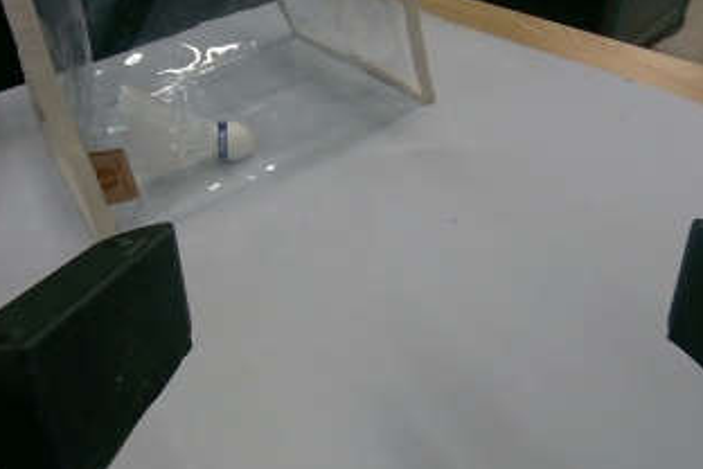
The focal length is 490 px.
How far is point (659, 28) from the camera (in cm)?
173.6
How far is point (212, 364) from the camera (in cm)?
22.7
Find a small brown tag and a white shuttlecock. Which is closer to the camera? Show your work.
Small brown tag: at (111, 177), depth ≈ 26.9 cm
White shuttlecock: at (181, 131), depth ≈ 32.1 cm
Depths: 26.9 < 32.1
Closer: small brown tag
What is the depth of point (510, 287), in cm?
24.3
